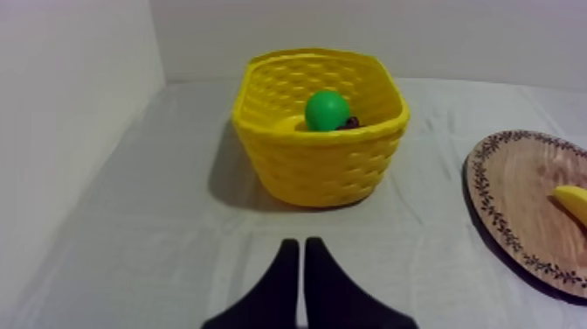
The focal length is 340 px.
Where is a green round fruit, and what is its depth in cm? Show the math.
Position in the image: (326, 110)
Endpoints: (306, 111), (349, 111)
Size in the image = 349 - 306 = 43 px
Real size ≈ 5.8 cm
Depth = focal length × real size / size in the image = 340 × 5.8 / 43 = 45.9 cm
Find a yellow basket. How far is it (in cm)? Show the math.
Position in the image: (319, 166)
Endpoints: (232, 120), (401, 135)
Size in the image = √((401 - 232)² + (135 - 120)²) = 170 px
Real size ≈ 16.7 cm
Depth = focal length × real size / size in the image = 340 × 16.7 / 170 = 33.4 cm
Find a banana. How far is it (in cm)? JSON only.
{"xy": [573, 201], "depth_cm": 31.8}
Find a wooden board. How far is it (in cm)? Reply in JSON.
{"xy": [515, 184], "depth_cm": 37.6}
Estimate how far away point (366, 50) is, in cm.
62.6
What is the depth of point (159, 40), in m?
0.646
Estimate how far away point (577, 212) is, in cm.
31.1
